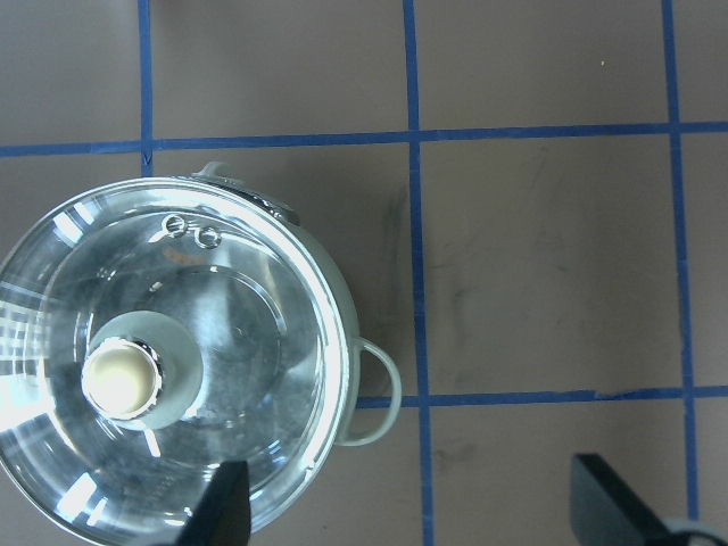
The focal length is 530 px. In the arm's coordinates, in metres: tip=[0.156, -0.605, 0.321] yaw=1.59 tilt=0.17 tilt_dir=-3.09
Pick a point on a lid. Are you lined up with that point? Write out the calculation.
Lid: pixel (173, 340)
Where the gripper would land: (384, 363)
Gap right in the picture ≈ -0.124 m
Gap up in the picture ≈ 0.032 m
Picture right, in the arm's axes = (cos(yaw), sin(yaw)) = (cos(1.59), sin(1.59)) = (-0.019, 1.000)
Picture up, in the arm's axes = (-sin(yaw), cos(yaw)) = (-1.000, -0.019)
Move = gap right × picture right + gap up × picture up = -0.124 × (-0.019, 1.000) + 0.032 × (-1.000, -0.019) = (-0.030, -0.125) m
Goal = tip + move = (0.156, -0.605) + (-0.030, -0.125) = (0.126, -0.730) m
Distance to move = √((-0.030)² + (-0.125)²) = 0.129 m
Lined up (within 0.02 m)? 0.129 ≥ 0.02, so no
